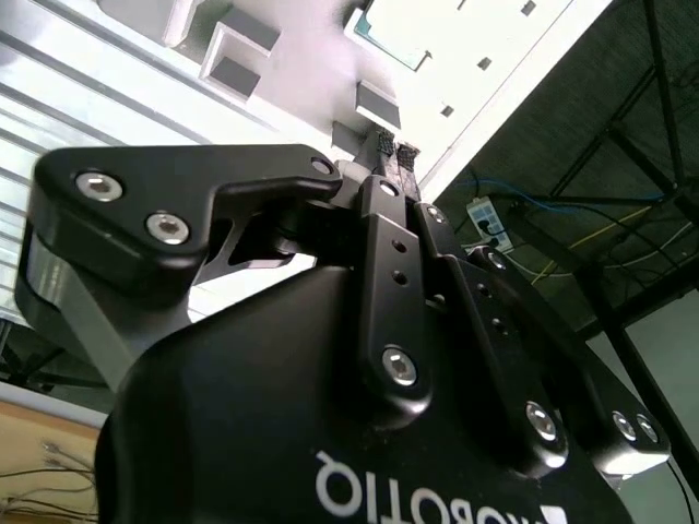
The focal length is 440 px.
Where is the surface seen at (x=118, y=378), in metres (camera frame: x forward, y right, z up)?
(0.069, -0.037, -0.019)

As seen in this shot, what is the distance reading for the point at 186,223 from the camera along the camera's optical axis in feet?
0.26

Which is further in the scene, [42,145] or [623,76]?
[623,76]

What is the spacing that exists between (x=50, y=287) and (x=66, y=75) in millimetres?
303

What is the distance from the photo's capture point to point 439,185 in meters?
0.36

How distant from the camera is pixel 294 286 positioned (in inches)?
3.37

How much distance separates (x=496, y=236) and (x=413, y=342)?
1.39 metres

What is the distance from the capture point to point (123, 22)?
150mm

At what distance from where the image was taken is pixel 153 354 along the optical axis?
2.45 inches

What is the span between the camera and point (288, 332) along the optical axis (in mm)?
76

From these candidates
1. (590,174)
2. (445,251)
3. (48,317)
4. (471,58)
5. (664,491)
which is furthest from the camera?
(590,174)

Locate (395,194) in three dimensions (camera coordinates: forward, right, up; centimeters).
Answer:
(13.2, 1.5, 2.0)

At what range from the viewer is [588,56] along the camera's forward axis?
1063 millimetres

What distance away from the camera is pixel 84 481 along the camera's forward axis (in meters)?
1.05

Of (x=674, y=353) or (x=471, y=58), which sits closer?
(x=471, y=58)

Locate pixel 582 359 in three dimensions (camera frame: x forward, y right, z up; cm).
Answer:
(10.5, 5.7, -2.4)

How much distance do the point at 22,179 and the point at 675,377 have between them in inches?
52.94

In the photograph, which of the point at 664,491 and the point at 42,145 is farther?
the point at 664,491

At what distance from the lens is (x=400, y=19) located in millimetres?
263

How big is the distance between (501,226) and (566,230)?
220 mm

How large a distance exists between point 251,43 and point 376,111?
0.09m

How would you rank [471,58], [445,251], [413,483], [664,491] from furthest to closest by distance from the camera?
[664,491]
[471,58]
[445,251]
[413,483]

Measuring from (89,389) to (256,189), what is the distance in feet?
7.60
